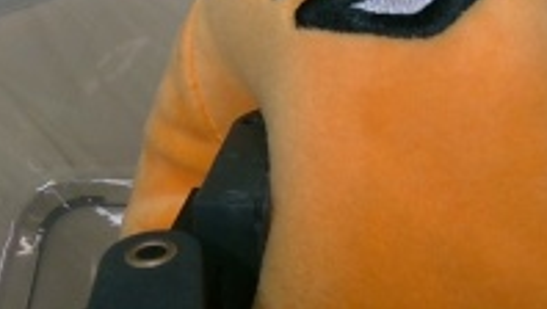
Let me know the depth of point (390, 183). Around 7.3 cm
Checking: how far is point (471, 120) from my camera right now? Around 7.3 cm
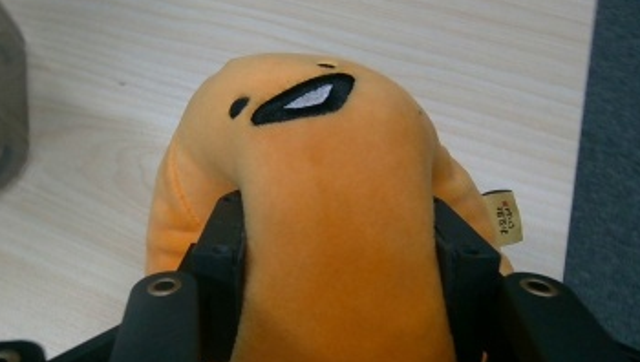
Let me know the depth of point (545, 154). Around 21.5 cm
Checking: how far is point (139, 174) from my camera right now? Around 20.4 cm
